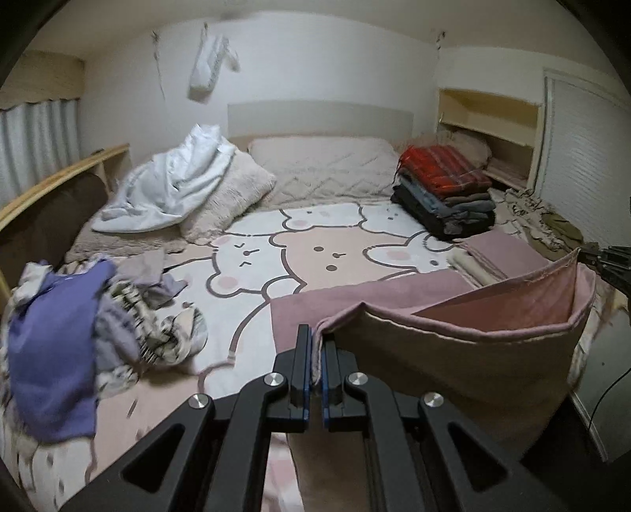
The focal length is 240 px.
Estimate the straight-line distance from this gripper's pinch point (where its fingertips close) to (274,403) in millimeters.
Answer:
65

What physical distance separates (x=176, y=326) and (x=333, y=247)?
42.5cm

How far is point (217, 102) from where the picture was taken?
93.2cm

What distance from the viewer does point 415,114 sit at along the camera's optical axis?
1271 millimetres

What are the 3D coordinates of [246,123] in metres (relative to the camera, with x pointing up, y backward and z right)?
(0.754, -1.045, -0.342)

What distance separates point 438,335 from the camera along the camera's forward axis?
0.308 ft

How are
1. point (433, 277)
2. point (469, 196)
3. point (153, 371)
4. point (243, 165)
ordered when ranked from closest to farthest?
point (153, 371) → point (433, 277) → point (469, 196) → point (243, 165)

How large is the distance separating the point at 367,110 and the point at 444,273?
1153mm

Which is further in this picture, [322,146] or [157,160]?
[322,146]

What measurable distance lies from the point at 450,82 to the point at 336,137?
1.053 m

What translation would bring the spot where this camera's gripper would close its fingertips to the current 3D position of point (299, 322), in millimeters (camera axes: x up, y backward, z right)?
(-57, -293, -25)

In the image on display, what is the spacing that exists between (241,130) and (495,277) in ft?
4.066

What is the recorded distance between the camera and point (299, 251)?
0.615m

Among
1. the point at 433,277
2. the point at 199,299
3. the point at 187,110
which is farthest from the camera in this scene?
the point at 187,110

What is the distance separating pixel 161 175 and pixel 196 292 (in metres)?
0.413

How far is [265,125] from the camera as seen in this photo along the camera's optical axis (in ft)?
3.552

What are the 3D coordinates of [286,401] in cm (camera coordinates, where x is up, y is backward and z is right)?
(-4.1, -6.8, -0.8)

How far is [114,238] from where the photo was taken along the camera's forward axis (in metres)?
0.532

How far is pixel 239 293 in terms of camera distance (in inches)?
19.33

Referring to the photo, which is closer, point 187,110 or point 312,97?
point 187,110

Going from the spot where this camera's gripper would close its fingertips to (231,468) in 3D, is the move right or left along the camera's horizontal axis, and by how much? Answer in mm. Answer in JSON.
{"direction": "left", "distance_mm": 18}

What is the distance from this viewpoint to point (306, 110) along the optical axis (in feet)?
3.605

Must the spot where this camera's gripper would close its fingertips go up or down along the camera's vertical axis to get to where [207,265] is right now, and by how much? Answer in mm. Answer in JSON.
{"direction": "up", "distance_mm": 48}

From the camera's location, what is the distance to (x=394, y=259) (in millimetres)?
591

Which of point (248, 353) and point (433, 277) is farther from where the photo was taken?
point (433, 277)

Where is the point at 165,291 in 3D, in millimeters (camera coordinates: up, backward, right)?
(-45, -440, -310)

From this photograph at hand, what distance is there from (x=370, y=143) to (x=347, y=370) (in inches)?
44.48
